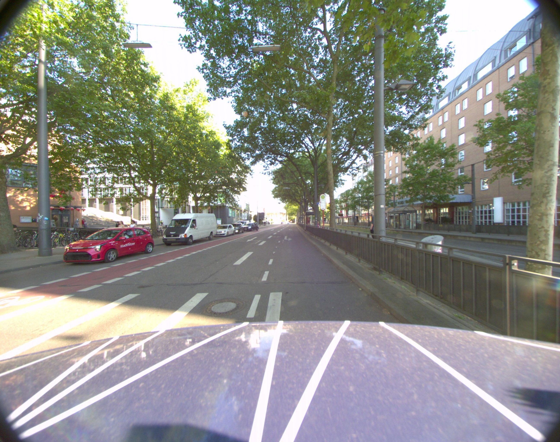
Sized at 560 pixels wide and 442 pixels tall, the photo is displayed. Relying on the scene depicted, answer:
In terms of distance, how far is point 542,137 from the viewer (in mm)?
2152

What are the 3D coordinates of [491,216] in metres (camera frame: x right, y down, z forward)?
(30.45, -1.00, 28.50)

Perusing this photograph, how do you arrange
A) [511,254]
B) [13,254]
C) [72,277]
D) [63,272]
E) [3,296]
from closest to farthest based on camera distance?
[3,296] → [72,277] → [63,272] → [511,254] → [13,254]

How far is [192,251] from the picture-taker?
12.0m

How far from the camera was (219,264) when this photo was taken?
807cm

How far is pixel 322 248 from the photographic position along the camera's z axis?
10445 millimetres

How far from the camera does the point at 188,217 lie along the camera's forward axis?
1540 centimetres

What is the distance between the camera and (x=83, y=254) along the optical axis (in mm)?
7710

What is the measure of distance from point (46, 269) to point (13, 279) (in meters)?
1.38

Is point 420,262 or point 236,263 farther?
point 236,263

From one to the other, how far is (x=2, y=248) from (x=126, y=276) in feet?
33.4

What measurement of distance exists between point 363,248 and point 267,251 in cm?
623

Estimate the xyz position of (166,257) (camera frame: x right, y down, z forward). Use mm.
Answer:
(-5833, 1750, 10049)

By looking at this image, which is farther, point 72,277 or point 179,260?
point 179,260

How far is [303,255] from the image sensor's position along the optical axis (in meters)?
9.51

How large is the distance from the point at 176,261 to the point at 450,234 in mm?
21571

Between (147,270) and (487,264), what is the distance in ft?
42.3

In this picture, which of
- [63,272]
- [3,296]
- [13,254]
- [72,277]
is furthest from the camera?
[13,254]

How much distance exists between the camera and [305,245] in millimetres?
12997

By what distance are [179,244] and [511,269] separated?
16792 mm

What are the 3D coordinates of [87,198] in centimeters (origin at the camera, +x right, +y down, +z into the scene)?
(-4931, -619, 5011)

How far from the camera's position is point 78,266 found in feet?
27.0

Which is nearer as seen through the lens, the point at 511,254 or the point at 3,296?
the point at 3,296
